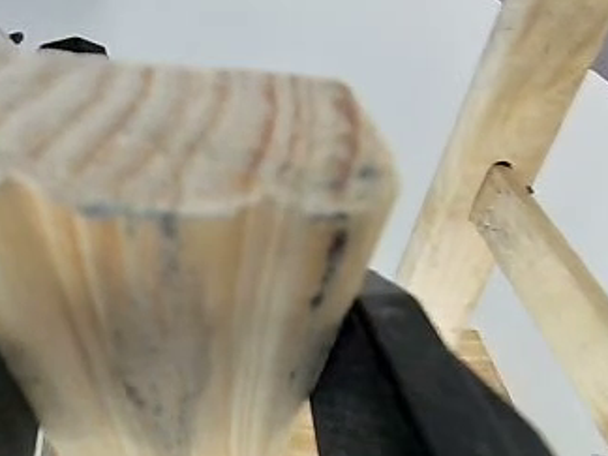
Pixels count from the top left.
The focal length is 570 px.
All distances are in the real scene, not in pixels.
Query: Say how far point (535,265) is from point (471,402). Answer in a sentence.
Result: That's roughly 13.1 cm.
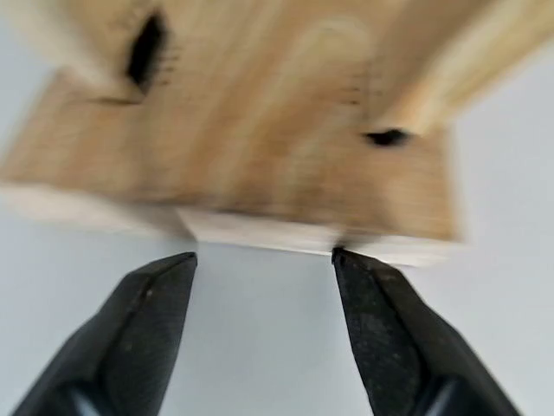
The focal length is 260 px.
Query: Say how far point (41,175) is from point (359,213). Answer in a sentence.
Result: That's roughly 9.9 cm.
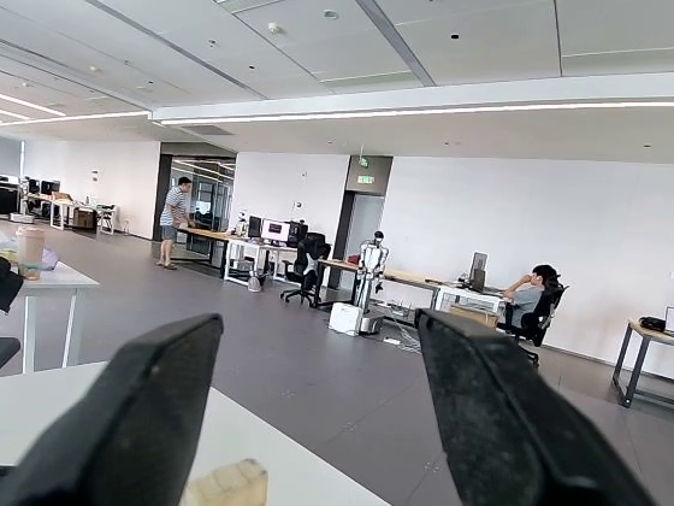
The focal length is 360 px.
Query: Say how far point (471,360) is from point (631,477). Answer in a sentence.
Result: That's roughly 2.8 cm.
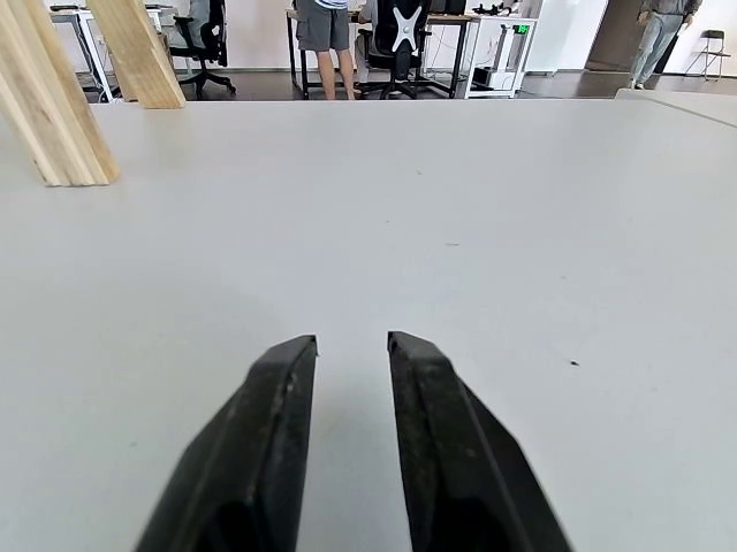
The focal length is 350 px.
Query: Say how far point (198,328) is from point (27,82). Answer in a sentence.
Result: That's roughly 18.2 cm.
